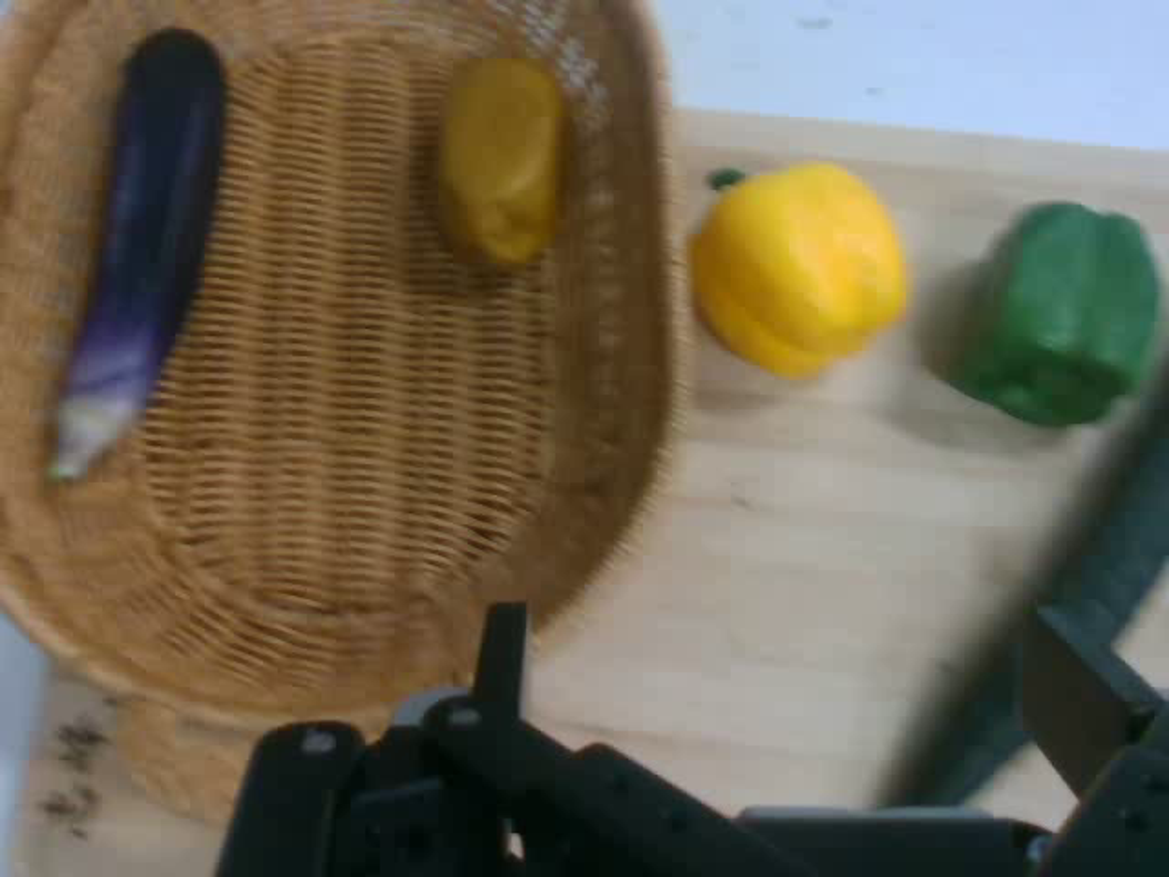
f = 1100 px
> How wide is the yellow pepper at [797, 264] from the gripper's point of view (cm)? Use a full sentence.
The breadth of the yellow pepper at [797, 264] is about 8 centimetres.
